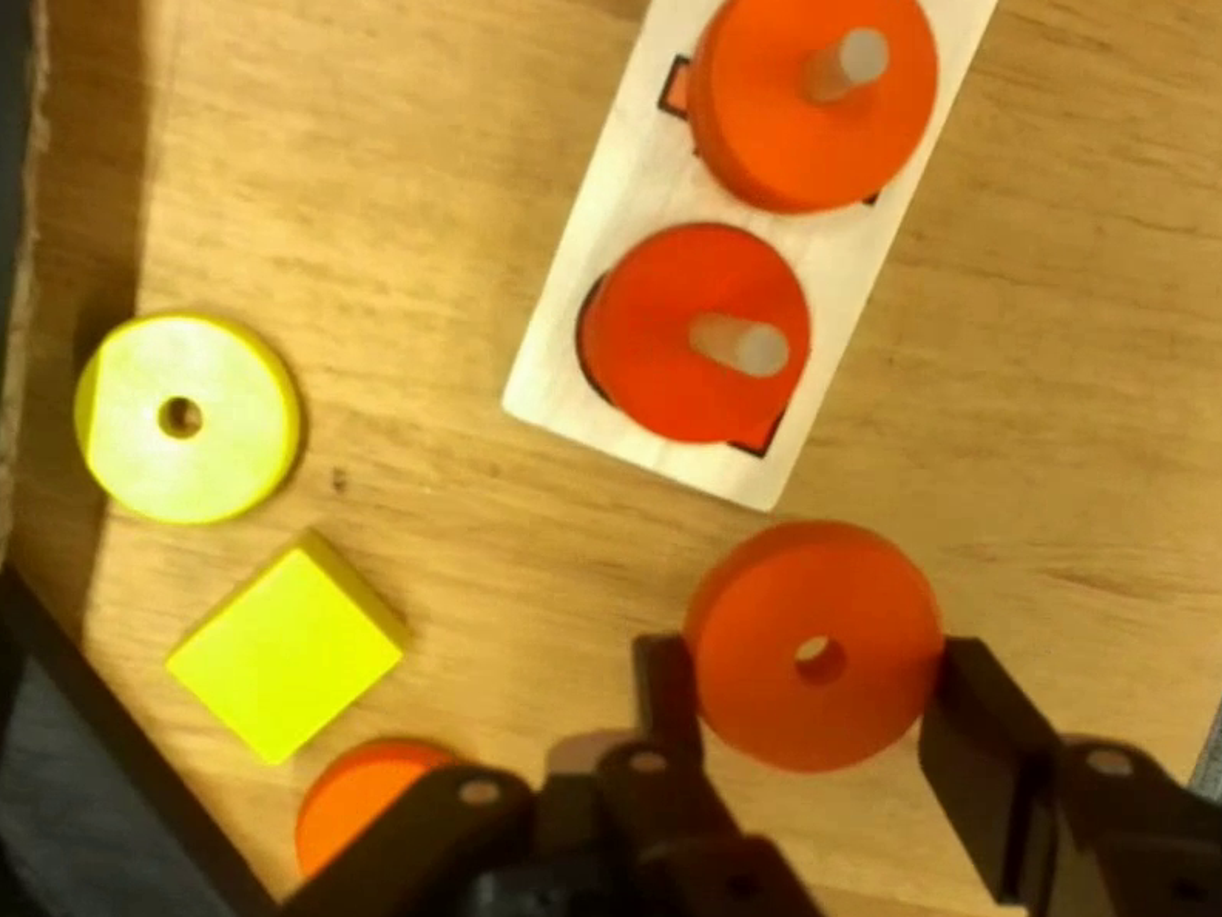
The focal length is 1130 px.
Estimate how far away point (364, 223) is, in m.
0.201
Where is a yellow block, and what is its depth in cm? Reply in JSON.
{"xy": [298, 646], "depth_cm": 20.3}
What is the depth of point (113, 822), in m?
0.209
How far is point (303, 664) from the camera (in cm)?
20.4
